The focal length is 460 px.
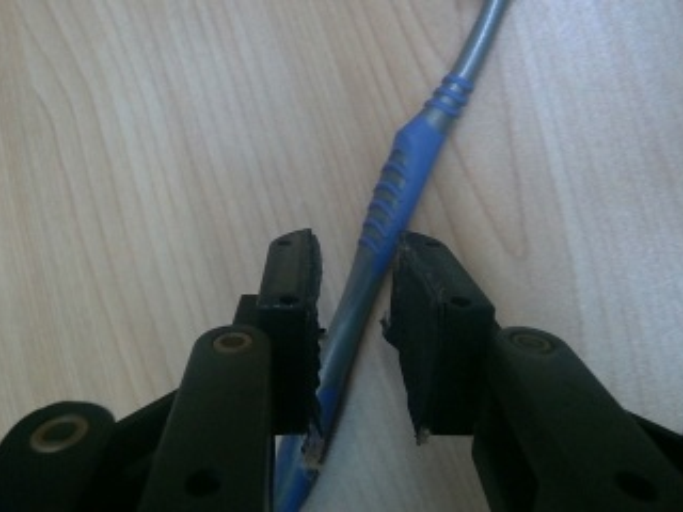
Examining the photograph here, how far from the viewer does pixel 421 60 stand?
12.1cm

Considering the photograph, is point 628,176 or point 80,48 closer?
point 628,176

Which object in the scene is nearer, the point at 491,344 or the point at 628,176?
the point at 491,344

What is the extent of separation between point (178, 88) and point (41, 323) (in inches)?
3.79

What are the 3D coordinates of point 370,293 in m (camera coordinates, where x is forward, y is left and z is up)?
(0.117, -0.007, -0.009)

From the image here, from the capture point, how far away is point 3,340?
16.3 centimetres

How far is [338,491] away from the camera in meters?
0.131

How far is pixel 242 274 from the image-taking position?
13.6 centimetres

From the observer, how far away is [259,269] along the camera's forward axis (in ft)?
0.441

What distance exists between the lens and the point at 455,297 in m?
0.076

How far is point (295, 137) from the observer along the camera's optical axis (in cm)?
13.0

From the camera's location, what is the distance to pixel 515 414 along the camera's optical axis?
0.062m

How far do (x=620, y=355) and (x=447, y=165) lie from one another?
6.1 cm

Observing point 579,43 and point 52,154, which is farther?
point 52,154

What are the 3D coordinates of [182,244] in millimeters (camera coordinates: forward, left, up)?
(141, 50, 4)

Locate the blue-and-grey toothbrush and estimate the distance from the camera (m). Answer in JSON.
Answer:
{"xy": [383, 214], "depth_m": 0.109}

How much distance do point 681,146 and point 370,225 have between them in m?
0.071

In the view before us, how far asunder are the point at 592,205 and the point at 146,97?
5.13 inches
